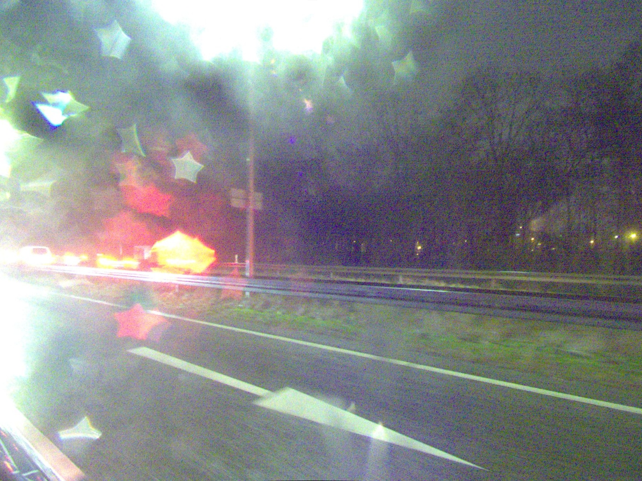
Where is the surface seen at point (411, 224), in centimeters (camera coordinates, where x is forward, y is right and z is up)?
(2171, 489, 86)

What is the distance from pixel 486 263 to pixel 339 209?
45.7 meters

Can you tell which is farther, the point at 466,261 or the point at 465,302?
the point at 466,261

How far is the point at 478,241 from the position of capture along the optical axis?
68.4ft

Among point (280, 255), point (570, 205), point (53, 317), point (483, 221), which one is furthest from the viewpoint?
point (570, 205)

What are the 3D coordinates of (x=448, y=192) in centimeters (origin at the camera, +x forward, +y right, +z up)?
(2142, 679, 250)

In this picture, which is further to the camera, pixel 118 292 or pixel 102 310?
pixel 118 292

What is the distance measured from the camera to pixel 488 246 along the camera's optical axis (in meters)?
22.2

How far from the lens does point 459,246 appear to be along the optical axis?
2169 centimetres

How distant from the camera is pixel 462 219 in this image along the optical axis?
70.9 feet

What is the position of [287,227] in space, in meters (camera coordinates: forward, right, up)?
(52.08, -4.33, 1.61)

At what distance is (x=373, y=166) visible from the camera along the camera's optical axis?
110 ft

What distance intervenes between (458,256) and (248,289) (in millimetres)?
14668

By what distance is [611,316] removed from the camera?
15.7 feet

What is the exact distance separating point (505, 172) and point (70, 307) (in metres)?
20.0

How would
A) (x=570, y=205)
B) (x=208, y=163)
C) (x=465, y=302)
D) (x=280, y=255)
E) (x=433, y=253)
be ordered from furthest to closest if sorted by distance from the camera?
(x=570, y=205) > (x=208, y=163) > (x=280, y=255) > (x=433, y=253) > (x=465, y=302)

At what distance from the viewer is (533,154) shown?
50.0 m

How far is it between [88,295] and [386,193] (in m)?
25.1

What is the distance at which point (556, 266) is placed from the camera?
1727cm

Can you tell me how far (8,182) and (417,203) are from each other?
29304 mm

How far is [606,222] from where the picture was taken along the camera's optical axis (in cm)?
1638

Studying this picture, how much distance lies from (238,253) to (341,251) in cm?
909

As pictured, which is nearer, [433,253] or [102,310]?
[102,310]
